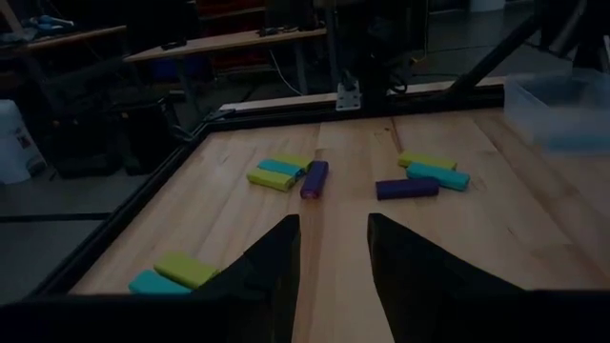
- In image pixel coordinates, with x growing rightward, does the green block @ (181, 268) have a larger x value than the purple block @ (312, 187)?
- no
- If you slide a sheet of paper down over the printed photo from its top edge, which of the green block @ (181, 268) or the purple block @ (312, 187) gets hidden first?
- the purple block
- Were the green block @ (181, 268) moved across to the gripper's other side, would it appear right of the gripper in the image?
- yes
- If the robot must leave behind whichever item appears nearer the top of the photo, which of the green block @ (181, 268) or the purple block @ (312, 187) does it take?
- the green block
